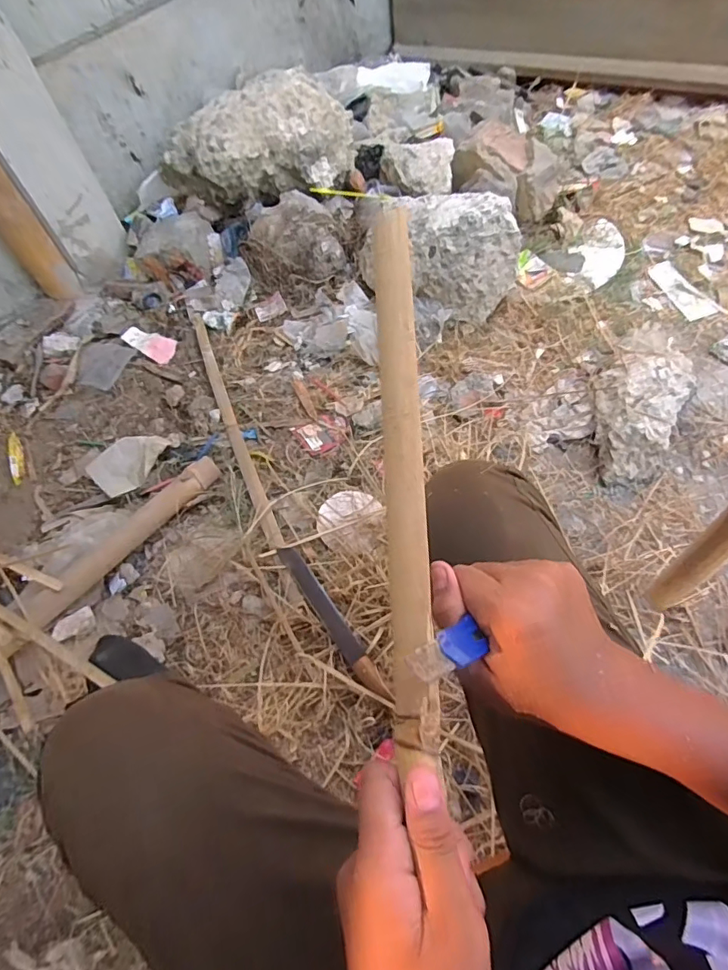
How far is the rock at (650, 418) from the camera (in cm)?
96.5
